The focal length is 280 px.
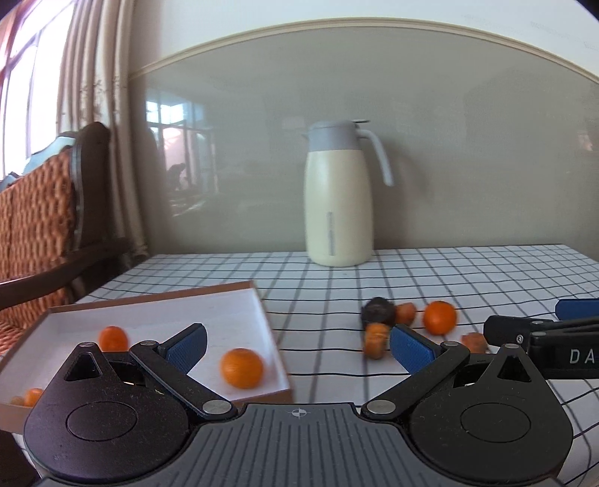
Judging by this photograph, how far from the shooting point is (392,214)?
0.612m

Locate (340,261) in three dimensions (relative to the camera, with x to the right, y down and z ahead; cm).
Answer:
(7.5, 0.3, 51.5)

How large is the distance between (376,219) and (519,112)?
0.503 metres

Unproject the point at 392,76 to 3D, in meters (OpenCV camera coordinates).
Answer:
(0.213, -0.421, 0.517)

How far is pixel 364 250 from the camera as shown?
0.526 metres

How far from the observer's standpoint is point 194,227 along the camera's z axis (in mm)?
701

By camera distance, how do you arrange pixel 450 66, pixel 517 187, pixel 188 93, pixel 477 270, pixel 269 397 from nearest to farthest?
1. pixel 269 397
2. pixel 477 270
3. pixel 450 66
4. pixel 517 187
5. pixel 188 93

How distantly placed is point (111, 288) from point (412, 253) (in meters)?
0.638

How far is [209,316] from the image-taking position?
35.5 cm

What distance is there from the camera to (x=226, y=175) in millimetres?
648

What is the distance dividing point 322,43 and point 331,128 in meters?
0.284

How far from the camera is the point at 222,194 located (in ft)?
2.174

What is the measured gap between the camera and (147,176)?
2.224 ft

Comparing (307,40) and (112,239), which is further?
(112,239)

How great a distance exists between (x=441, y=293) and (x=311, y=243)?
0.262m

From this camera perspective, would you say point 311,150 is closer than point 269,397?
No

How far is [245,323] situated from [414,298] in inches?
9.51

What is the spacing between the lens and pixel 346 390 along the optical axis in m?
0.227

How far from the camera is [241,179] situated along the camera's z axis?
0.645 meters

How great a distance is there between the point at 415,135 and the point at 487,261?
318 mm

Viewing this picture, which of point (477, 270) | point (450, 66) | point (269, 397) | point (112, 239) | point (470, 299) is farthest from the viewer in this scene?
point (112, 239)

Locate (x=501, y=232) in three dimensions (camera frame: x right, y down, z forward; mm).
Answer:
(513, -70, 572)
